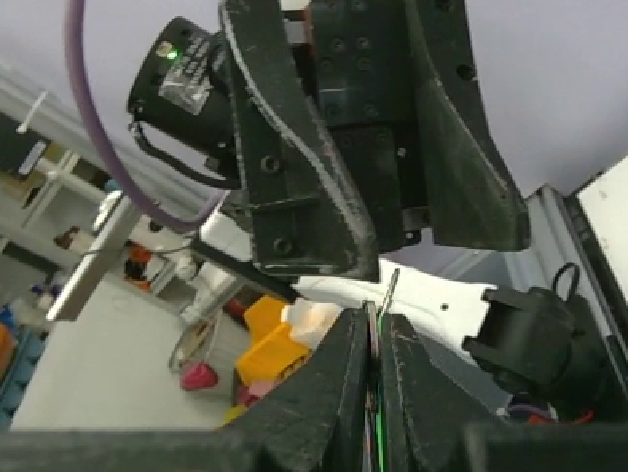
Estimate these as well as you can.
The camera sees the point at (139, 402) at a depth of 2803 mm.
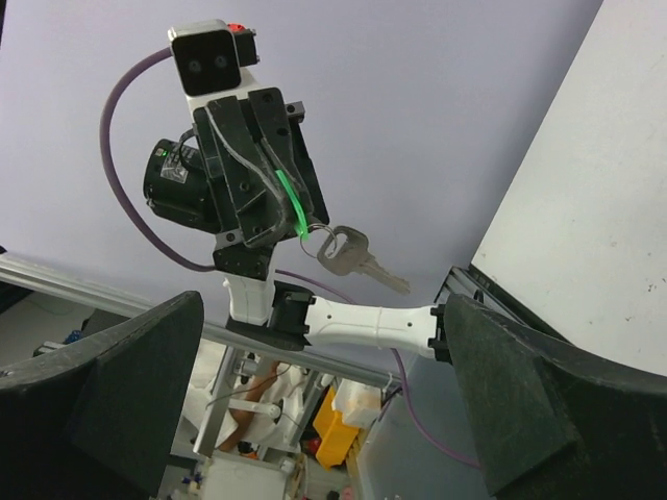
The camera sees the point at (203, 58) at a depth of 279 mm.
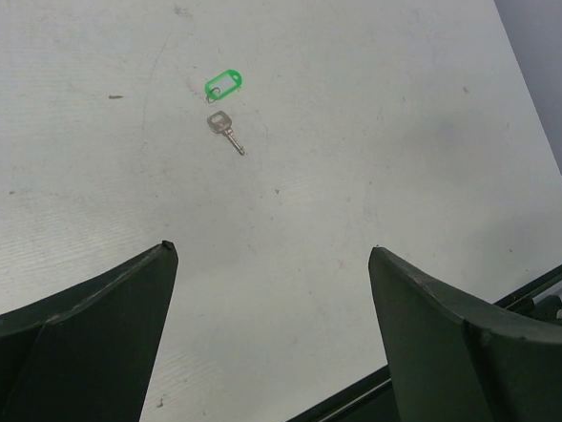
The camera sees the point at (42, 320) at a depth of 77 mm.
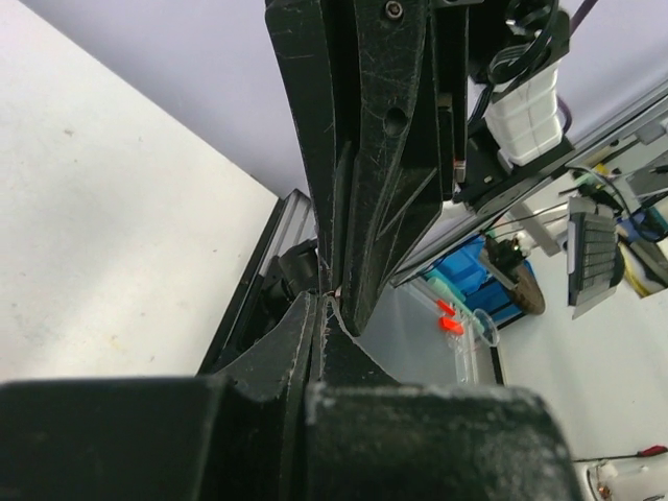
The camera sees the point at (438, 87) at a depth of 163 mm.
